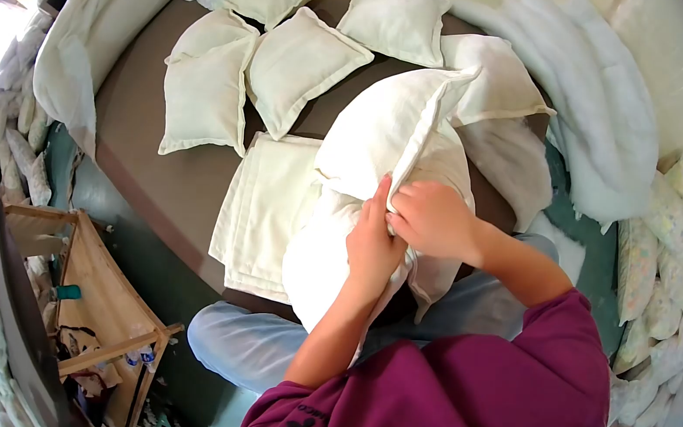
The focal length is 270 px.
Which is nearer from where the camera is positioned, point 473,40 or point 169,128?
point 473,40

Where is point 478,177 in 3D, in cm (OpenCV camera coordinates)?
(35.0, -9.2, 61.6)

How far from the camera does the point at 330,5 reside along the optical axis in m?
0.743

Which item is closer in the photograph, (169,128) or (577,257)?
(169,128)

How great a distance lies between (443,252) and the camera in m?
0.292

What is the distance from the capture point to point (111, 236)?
1.059m

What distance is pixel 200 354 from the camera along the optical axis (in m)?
0.477

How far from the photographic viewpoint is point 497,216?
0.628 metres

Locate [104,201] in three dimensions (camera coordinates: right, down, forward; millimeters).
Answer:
(-1359, -74, 1076)

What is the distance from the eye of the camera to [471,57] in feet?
1.690

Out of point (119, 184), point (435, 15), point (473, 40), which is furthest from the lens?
point (119, 184)

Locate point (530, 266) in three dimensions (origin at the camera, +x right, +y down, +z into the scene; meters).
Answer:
(0.237, 0.066, 0.268)

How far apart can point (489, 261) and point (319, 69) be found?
561 mm

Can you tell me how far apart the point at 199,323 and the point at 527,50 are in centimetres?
121.8

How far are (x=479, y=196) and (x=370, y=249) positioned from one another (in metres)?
0.435

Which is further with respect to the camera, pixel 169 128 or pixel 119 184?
pixel 119 184

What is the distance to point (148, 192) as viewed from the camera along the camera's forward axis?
2.201 ft

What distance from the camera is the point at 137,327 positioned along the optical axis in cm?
80.3

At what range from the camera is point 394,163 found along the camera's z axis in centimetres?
37.4

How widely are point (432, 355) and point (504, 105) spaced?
59.3 centimetres

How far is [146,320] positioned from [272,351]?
2.454 feet

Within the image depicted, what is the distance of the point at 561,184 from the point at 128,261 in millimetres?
2210

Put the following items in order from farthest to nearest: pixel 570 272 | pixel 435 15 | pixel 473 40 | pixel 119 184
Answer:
pixel 570 272
pixel 119 184
pixel 435 15
pixel 473 40
